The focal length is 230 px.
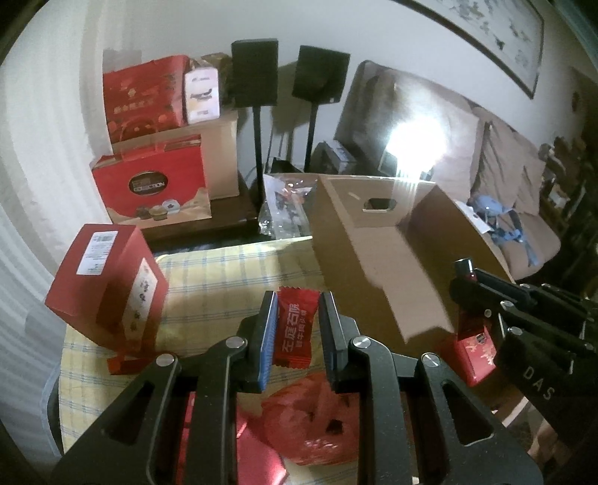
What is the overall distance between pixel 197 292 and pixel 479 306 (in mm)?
305

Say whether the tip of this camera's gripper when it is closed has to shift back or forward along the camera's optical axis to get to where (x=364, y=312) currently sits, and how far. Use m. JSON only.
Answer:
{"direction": "forward", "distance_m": 0.080}

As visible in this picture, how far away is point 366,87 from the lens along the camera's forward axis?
77.7cm

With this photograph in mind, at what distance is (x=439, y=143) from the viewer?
0.726 m

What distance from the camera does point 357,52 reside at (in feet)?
2.230

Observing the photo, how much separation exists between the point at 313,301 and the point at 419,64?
1.172m

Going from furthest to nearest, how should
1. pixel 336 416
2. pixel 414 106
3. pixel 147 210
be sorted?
pixel 414 106, pixel 147 210, pixel 336 416

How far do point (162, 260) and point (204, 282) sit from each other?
8.5cm

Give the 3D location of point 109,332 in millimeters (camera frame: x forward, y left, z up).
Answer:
(146, 169, -79)

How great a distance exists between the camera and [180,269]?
0.306m

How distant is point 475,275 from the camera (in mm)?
118

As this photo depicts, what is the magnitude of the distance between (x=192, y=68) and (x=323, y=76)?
0.427m

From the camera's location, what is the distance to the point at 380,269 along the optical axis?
0.344 metres

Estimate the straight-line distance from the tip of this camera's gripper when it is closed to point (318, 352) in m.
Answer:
0.155

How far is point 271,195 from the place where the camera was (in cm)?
63.5

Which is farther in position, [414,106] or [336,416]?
[414,106]

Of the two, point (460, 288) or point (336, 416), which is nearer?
point (460, 288)

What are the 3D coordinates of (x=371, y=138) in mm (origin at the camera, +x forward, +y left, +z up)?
(780, -273, 394)

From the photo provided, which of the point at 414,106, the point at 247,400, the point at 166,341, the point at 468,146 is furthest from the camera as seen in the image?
the point at 468,146

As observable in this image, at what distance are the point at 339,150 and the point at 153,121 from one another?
27.35 inches

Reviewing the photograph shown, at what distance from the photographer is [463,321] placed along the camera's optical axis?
113 millimetres

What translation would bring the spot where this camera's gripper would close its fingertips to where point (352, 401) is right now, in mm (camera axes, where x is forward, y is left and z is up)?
(20, -43, -90)

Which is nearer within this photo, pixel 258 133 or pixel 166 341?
pixel 166 341

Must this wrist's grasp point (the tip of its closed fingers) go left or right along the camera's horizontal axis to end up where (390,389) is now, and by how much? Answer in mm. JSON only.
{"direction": "right", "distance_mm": 26}

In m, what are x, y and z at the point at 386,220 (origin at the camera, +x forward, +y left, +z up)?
(0.400, -0.160, 0.043)

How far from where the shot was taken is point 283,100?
2.662 ft

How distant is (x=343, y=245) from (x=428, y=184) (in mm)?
235
